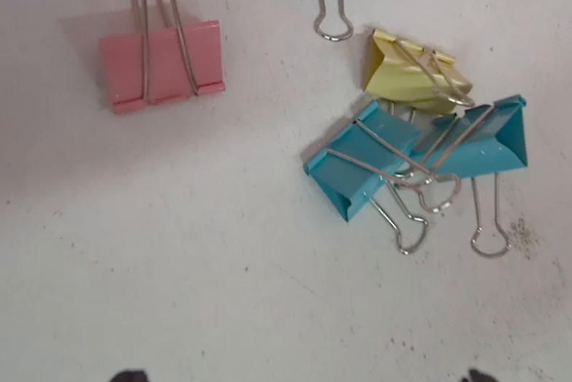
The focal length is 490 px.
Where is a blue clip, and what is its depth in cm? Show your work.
Position in the image: (348, 182)
Opposite edges: (325, 194), (402, 120)
Apparent size = √((402 - 325)² + (194 - 120)²) = 107 px
Physical size ≈ 5.1 cm
Depth = focal length × physical size / apparent size = 490 × 5.1 / 107 = 23.4 cm
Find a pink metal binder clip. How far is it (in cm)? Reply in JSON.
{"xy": [163, 66], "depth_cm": 21.8}
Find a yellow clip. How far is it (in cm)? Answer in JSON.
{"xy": [411, 75], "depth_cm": 24.6}
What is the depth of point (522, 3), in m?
0.308
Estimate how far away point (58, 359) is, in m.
0.194
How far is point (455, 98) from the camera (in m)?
0.257
